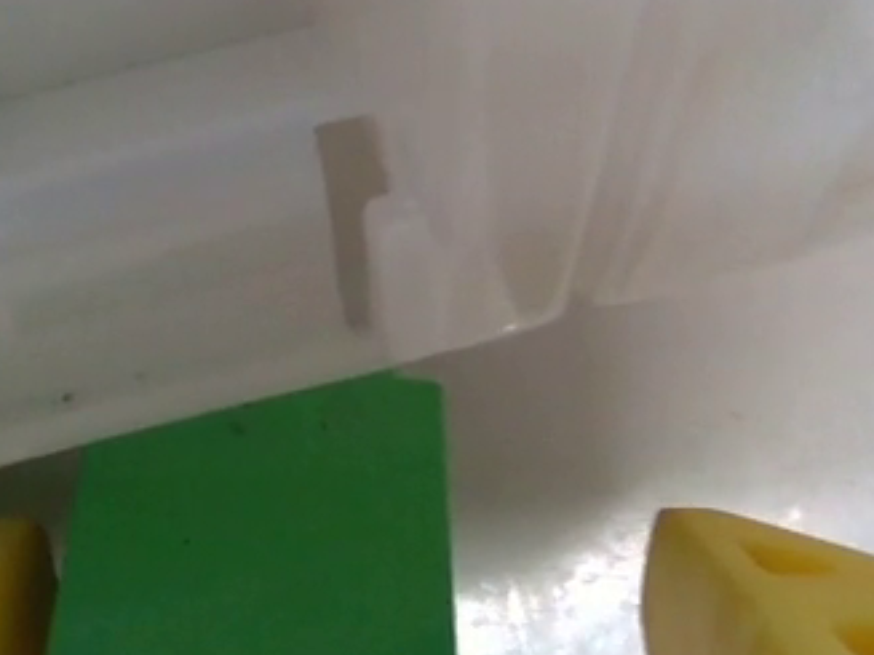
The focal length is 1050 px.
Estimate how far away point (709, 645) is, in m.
0.078
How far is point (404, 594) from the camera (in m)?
0.082
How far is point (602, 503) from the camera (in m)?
0.113
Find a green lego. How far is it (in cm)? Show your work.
Pixel: (255, 605)
Edge pixels: (59, 592), (451, 577)
Size in pixels = sqrt((451 - 59)**2 + (592 - 577)**2) = 392 px
Physical size ~ 3.1 cm
Depth = focal length * physical size / size in pixels = 1050 * 3.1 / 392 = 8.3 cm
